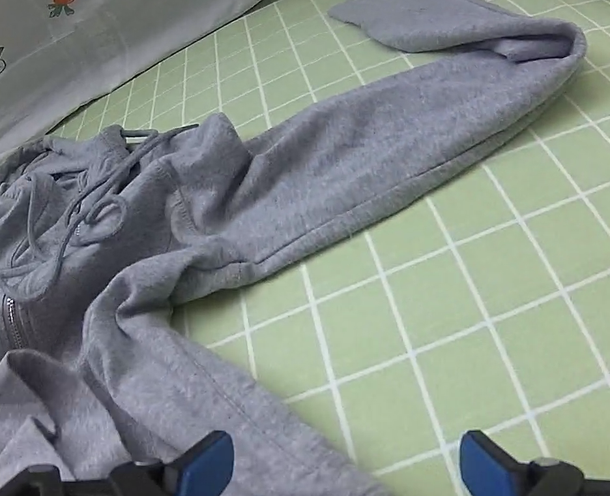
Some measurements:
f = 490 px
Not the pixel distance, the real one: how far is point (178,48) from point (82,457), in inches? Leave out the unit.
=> 19.1
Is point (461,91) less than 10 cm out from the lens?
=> No.
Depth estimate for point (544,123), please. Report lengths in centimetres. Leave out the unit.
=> 26.1
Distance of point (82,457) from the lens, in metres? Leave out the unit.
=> 0.204
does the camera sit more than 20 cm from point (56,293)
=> Yes.
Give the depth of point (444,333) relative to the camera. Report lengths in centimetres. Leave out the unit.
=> 21.0
